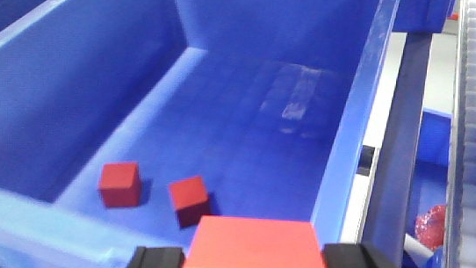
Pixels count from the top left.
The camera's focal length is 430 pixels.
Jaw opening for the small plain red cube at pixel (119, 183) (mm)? Approximately 44 mm.
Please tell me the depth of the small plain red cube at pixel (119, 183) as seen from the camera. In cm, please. The camera is 45.4 cm from the small plain red cube at pixel (119, 183).
